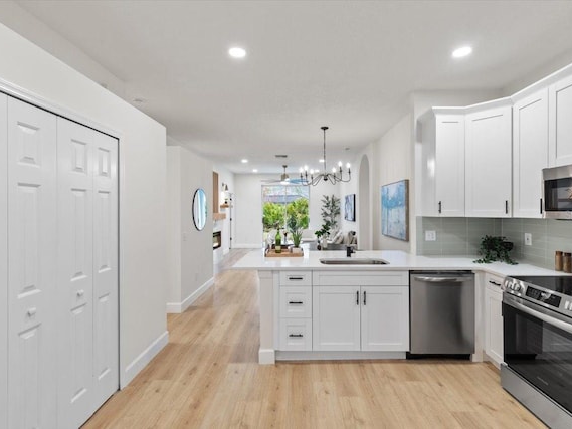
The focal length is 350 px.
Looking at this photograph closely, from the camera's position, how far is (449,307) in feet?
10.4

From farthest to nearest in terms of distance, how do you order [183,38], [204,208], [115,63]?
[204,208], [115,63], [183,38]

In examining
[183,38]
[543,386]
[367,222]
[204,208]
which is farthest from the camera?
[367,222]

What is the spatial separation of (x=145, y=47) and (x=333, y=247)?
193 inches

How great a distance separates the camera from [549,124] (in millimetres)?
2700

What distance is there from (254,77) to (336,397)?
2.99 meters

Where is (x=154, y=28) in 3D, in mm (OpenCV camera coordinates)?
(-970, -1373, 2595)

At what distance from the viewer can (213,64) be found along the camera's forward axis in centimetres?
322

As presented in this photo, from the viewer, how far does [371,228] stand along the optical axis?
670cm

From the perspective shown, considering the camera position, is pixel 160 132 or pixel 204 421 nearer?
pixel 204 421

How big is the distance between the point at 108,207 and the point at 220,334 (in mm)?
2088

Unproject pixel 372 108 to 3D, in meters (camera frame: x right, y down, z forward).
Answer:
(1.13, -1.39, 4.53)

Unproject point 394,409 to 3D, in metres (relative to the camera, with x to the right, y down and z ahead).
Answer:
(0.79, 1.41, 2.50)

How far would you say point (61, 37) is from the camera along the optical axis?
9.06 ft

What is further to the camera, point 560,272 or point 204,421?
point 560,272

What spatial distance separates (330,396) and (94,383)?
171 cm

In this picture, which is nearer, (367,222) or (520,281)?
(520,281)

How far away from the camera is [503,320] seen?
2714 millimetres

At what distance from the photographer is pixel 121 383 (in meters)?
2.82

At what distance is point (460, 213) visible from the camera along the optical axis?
348 cm

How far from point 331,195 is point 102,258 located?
1037 cm

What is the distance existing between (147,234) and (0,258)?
1637 millimetres

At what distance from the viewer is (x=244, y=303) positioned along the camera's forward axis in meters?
5.32
